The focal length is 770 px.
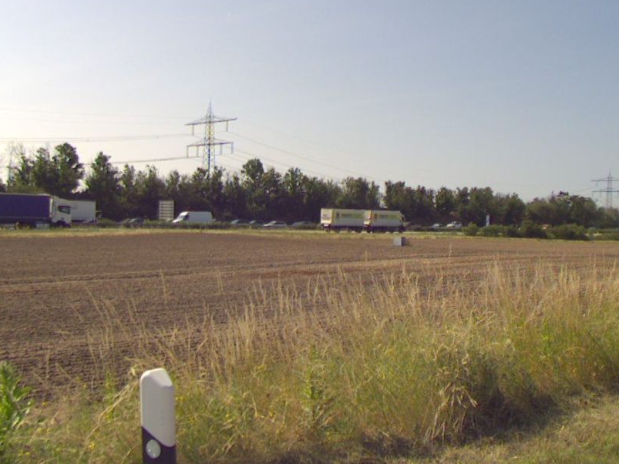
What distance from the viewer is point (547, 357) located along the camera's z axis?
845 centimetres

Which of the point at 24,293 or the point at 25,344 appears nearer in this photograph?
the point at 25,344

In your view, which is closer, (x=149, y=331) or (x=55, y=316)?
(x=149, y=331)

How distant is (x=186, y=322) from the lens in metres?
16.6

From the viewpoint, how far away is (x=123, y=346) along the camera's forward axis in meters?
13.3

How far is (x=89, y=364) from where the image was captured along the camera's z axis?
38.6 ft

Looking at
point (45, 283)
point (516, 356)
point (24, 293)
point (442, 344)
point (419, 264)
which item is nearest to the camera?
point (442, 344)

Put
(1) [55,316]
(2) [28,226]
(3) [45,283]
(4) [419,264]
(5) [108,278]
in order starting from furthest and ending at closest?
(2) [28,226]
(4) [419,264]
(5) [108,278]
(3) [45,283]
(1) [55,316]

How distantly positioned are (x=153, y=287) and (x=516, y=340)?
61.5ft

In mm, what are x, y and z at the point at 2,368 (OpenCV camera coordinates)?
(-4580, 1948, 11114)

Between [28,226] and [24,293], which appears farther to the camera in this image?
[28,226]

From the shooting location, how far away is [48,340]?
45.6 ft

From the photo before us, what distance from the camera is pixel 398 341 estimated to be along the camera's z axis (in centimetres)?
744

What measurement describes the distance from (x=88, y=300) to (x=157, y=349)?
812 cm

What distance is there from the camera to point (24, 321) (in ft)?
53.2

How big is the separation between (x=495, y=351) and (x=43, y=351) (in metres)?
8.03

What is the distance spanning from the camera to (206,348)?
13.3 metres

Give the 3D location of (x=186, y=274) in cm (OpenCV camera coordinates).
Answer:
(-479, 158, 2918)

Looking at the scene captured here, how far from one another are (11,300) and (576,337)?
55.7 feet

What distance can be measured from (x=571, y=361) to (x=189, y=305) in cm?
1251

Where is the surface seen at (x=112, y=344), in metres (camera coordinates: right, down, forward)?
(-3.53, 1.94, 13.49)

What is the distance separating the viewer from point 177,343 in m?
13.7

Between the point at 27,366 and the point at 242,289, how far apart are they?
495 inches
